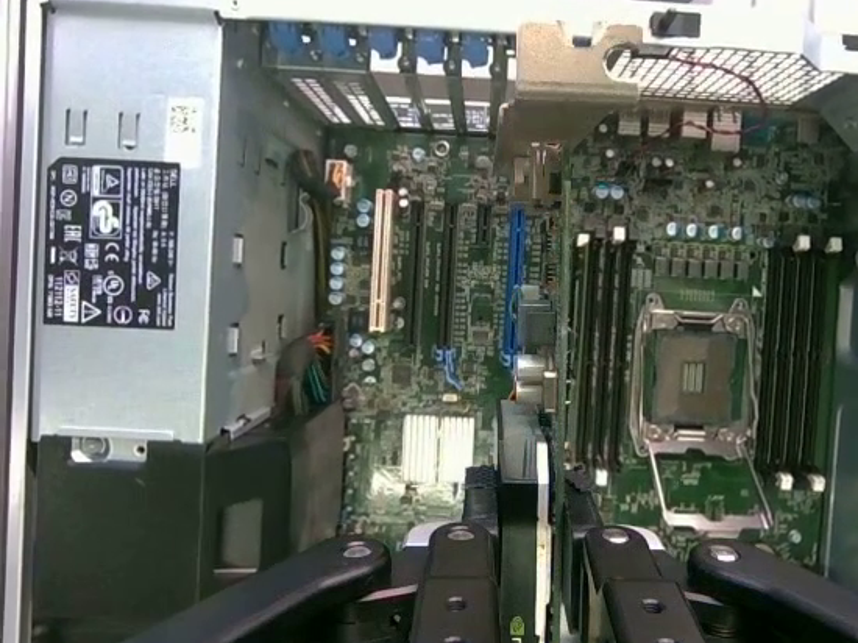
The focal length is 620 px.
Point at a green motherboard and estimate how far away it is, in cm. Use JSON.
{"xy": [470, 431], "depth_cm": 38.0}
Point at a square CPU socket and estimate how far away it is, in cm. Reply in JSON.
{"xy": [687, 384], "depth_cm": 38.5}
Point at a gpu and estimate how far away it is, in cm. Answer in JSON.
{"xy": [526, 461], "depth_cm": 13.7}
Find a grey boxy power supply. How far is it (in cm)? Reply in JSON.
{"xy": [117, 273], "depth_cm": 23.4}
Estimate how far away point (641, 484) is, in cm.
38.6
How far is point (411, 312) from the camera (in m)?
0.38
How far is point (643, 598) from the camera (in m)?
0.08
